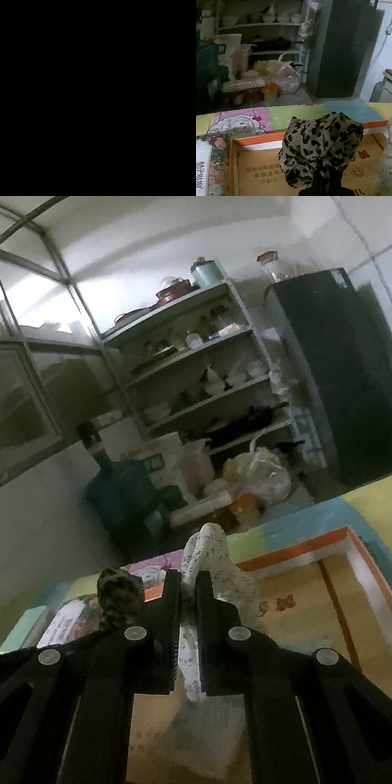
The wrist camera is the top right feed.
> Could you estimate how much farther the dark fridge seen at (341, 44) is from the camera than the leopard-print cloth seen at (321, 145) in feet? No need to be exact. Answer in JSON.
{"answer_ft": 5}
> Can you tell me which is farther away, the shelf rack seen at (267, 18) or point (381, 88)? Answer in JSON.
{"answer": "shelf rack seen at (267, 18)"}
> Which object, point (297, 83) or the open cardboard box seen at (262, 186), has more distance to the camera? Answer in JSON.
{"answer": "point (297, 83)"}
